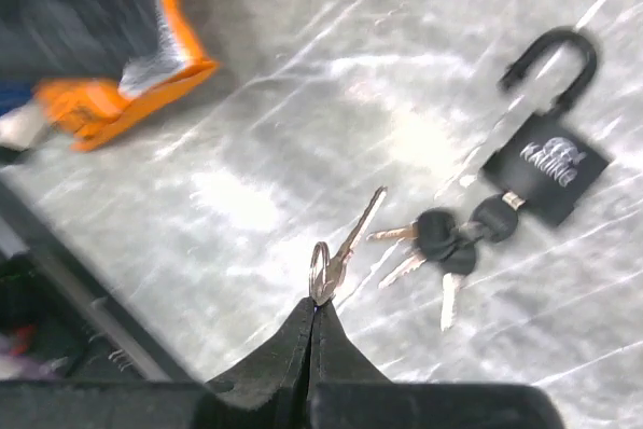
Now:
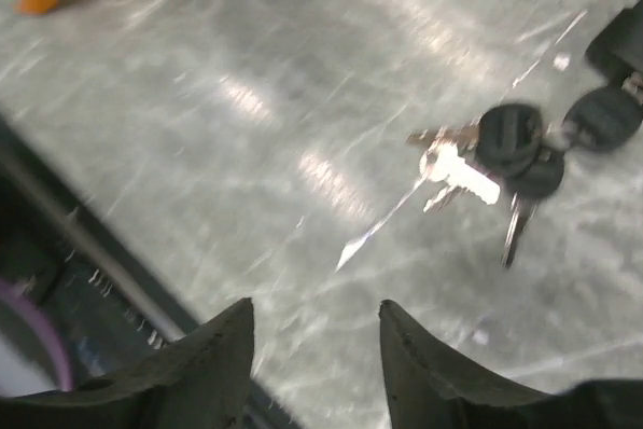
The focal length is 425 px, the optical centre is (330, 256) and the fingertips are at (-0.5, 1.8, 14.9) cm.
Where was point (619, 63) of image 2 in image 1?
[501, 182]
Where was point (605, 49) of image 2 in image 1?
[488, 175]
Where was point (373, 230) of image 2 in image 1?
[344, 304]
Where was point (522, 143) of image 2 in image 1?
[445, 237]
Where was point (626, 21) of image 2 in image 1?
[498, 158]
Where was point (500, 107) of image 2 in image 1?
[427, 213]
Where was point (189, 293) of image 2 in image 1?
[196, 363]
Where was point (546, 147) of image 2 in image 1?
[462, 238]
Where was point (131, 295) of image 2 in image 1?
[145, 368]
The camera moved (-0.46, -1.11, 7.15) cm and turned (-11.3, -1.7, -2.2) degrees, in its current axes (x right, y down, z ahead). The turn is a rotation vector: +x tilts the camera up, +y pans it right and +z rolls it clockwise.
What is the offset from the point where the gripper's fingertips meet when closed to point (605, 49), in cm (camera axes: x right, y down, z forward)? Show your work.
Match in image 1: (488, 175)
Lens distortion: small
With the camera's turn undone = (488, 175) rotated by (11.3, 1.7, 2.2) degrees = (517, 89)
Parallax in x = 517 − 605 = -88 px
Pixels from centre = 517 − 330 = 187 px
Depth = (focal length × move right − pixels from centre × move ahead) / parallax = (425 × (-0.46) − 187 × 7.15) / (-88) = (-195.5 − 1337.05) / (-88) = -1532.55 / (-88) = 17.4 cm
Right of the camera ≈ 11.4 cm
Down from the camera ≈ -8.7 cm
From the fingertips = (right, down, depth) − fingertips = (11.4, -8.7, 17.4) − (-0.5, 1.8, 14.9) = (11.9, -10.5, 2.5) cm
Between the fingers? no
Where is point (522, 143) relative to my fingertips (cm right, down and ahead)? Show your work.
Match in image 1: (445, 237)
Lens distortion: small
With the camera's turn undone = (445, 237) rotated by (11.3, 1.7, 2.2) degrees = (464, 156)
Parallax in x = 464 − 522 = -58 px
Pixels from centre = 464 − 330 = 134 px
Depth = (focal length × move right − pixels from centre × move ahead) / parallax = (425 × (-0.46) − 134 × 7.15) / (-58) = (-195.5 − 958.1) / (-58) = -1153.6 / (-58) = 19.9 cm
Right of the camera = (x − centre x) × depth / focal length = (522 − 330) × 19.9 / 425 = 9.0 cm
Down from the camera = (y − centre y) × depth / focal length = (143 − 256) × 19.9 / 425 = -5.3 cm
From the fingertips = (right, down, depth) − fingertips = (9.0, -5.3, 19.9) − (-0.5, 1.8, 14.9) = (9.5, -7.1, 5.0) cm
Between the fingers? no
